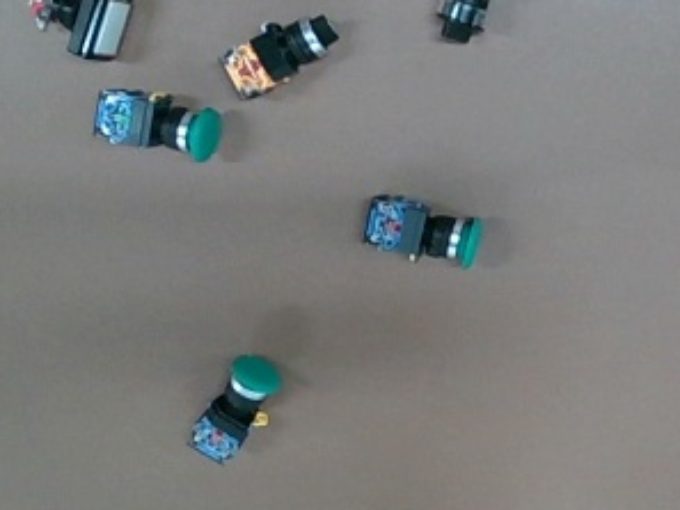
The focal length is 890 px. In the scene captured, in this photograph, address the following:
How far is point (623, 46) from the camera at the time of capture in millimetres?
585

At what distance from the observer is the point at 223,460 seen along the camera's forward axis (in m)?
0.686

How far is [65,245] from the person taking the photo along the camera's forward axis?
27.48 inches

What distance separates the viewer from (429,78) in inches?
24.26

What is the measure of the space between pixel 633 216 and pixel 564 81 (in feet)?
0.356

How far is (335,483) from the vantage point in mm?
702

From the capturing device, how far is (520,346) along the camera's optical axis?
64.8cm

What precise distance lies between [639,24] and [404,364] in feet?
0.986

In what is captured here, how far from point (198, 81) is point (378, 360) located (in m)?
0.241

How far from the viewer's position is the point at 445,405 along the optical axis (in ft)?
2.198

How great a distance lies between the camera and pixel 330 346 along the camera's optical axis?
2.219 ft

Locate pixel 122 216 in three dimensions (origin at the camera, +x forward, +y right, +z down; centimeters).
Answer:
(68.4, -15.6, -2.9)

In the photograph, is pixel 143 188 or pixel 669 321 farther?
pixel 143 188

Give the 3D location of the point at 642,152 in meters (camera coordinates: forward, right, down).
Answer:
(0.598, 0.212, -0.072)

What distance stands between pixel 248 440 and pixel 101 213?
202 mm

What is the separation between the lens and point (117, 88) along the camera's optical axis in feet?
2.171

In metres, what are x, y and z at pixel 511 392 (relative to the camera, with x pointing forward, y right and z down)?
(0.658, 0.129, 0.103)

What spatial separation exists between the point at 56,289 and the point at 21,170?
9.1 centimetres

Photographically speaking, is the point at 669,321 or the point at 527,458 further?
the point at 527,458

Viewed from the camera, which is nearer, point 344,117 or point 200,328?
point 344,117

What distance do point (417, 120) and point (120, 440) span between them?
0.341 metres
